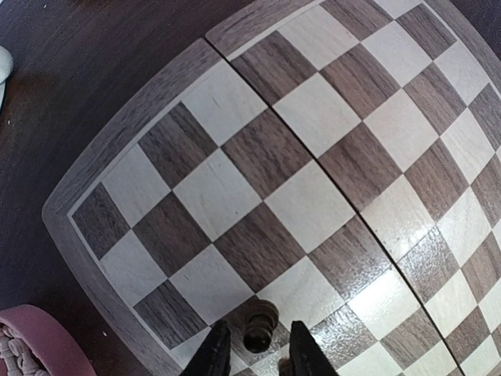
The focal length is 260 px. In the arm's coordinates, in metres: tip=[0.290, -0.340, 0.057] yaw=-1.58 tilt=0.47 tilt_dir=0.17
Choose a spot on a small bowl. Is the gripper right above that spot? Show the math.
Small bowl: at (51, 344)
Where the gripper would land: (260, 332)
Offset right in the picture: about -0.155 m
Offset up in the picture: about -0.054 m
Picture right, in the arm's axes = (cos(yaw), sin(yaw)) = (cos(-1.58), sin(-1.58)) = (-0.009, -1.000)
Picture up, in the arm's axes = (-sin(yaw), cos(yaw)) = (1.000, -0.009)
Move = offset right * picture right + offset up * picture up = -0.155 * (-0.009, -1.000) + (-0.054) * (1.000, -0.009) = (-0.053, 0.155) m
Goal = tip + move = (0.290, -0.340) + (-0.053, 0.155) = (0.237, -0.185) m
Length of the move = sqrt((-0.053)^2 + 0.155^2) = 0.164 m
Lined up (within 0.02 m)? 0.164 >= 0.02, so no
